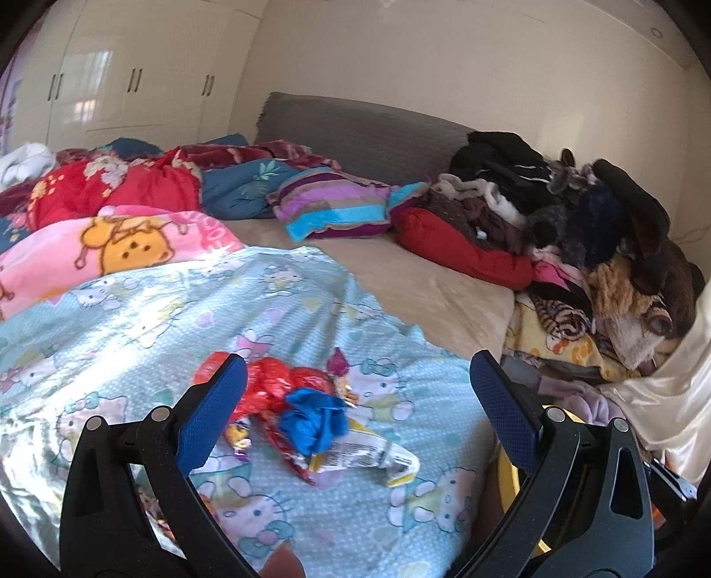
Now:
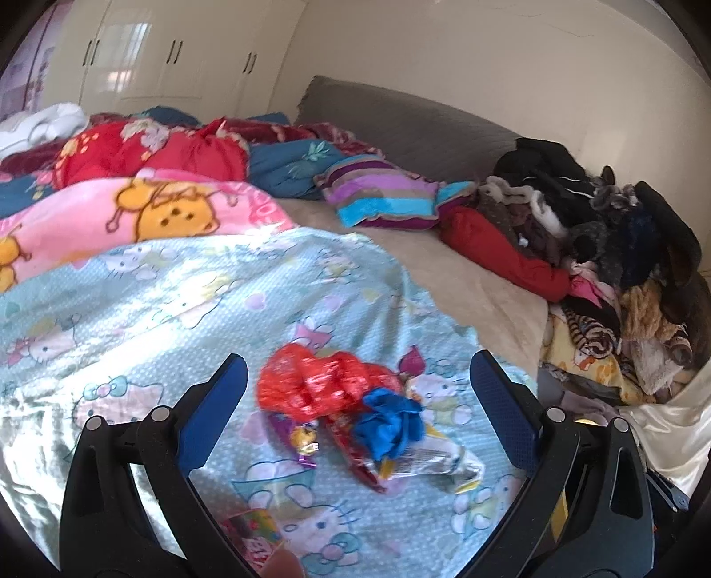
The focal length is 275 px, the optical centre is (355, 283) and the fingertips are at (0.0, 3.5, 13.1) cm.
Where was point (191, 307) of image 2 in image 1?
[148, 330]
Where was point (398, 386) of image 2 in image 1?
[328, 386]
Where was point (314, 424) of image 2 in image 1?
[246, 422]
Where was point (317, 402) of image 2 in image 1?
[242, 401]
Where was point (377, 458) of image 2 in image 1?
[304, 452]
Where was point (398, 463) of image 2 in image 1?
[326, 457]
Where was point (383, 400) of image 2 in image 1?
[306, 399]
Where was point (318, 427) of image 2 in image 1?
[251, 424]
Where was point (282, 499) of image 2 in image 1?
[224, 490]
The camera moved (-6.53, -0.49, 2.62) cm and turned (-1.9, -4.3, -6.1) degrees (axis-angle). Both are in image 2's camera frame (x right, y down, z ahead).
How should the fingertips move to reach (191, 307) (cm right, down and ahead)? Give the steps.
Match in image 1: (148, 330)
Lens distortion: too large to triangulate
Depth by eye ≈ 27.6 cm
Right of the camera ≈ -18.9 cm
Down from the camera ≈ 2.8 cm
Offset = (right, down, depth) − fingertips = (-18.9, 2.8, 27.6) − (0.0, 3.5, 13.1) = (-18.9, -0.7, 14.5) cm
Between the fingers? no
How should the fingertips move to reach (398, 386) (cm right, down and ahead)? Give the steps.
Match in image 1: (328, 386)
Lens distortion: too large to triangulate
Depth by eye ≈ 25.9 cm
Right of the camera ≈ 4.4 cm
Down from the camera ≈ 10.3 cm
Offset = (right, down, depth) − fingertips = (4.4, 10.3, 25.9) − (0.0, 3.5, 13.1) = (4.4, 6.8, 12.8) cm
Between the fingers? no
